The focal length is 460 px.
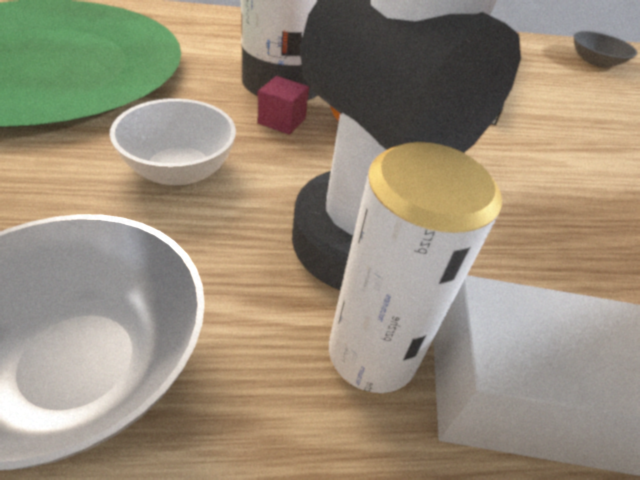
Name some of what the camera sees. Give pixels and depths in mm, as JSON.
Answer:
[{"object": "bowl", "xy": [173, 140], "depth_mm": 389}]

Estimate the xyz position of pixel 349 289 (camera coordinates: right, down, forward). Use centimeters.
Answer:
(1.4, 2.3, 21.8)

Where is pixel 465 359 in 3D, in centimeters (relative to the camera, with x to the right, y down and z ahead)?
(7.0, 5.8, 22.4)

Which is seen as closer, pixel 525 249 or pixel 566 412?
pixel 566 412

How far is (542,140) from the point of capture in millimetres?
473

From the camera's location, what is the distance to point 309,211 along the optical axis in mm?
306

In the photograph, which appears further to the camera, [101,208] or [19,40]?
[19,40]

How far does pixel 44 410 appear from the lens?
228 millimetres

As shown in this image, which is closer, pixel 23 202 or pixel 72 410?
pixel 72 410

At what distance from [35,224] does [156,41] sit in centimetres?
32.1

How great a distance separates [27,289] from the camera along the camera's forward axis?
26.2 centimetres

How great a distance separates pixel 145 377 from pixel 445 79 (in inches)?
8.13

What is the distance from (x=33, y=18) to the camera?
515 millimetres

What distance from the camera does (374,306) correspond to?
20.5 cm

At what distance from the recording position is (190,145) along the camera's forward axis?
39.1cm

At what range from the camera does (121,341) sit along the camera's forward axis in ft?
0.85

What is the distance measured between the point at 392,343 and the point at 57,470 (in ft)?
0.54

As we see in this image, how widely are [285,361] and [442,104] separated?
161mm
